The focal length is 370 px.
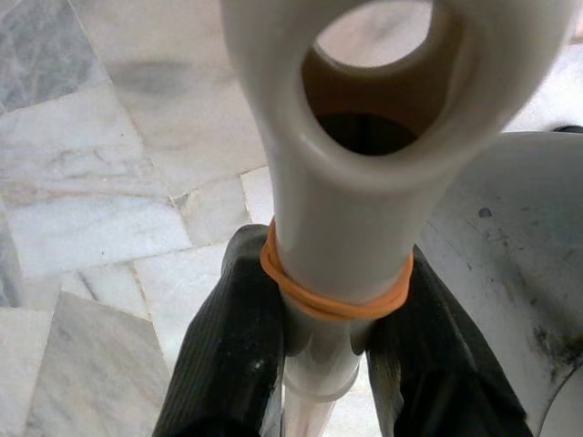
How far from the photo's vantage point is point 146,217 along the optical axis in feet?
2.287

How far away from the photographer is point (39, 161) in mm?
709

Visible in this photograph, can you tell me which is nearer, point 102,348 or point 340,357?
point 340,357

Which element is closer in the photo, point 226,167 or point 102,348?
point 226,167

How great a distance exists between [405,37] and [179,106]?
38.3 cm

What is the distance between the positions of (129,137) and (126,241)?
7.86 inches

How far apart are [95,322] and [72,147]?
354 mm

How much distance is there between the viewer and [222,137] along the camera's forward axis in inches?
25.21

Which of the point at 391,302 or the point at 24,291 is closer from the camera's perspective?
the point at 391,302

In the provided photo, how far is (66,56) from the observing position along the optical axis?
0.654m

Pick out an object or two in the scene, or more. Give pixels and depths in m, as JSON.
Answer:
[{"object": "cream broom handle", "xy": [354, 192], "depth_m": 0.058}]

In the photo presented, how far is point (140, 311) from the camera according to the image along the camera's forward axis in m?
0.733

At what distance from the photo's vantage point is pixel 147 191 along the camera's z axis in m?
0.687

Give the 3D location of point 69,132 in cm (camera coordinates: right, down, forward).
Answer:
(-42.3, -15.7, 68.5)

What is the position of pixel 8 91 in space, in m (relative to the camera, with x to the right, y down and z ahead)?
(-0.535, -0.233, 0.683)

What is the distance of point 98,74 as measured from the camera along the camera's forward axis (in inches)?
25.64

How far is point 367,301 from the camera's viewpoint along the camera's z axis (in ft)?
0.198

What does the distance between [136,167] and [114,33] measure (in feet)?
0.759
